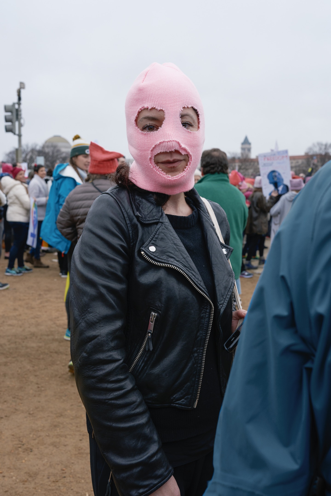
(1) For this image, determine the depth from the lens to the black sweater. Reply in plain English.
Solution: The black sweater sits 175 cm from the camera.
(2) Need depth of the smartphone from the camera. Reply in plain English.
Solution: The camera sees the smartphone at a depth of 177 cm.
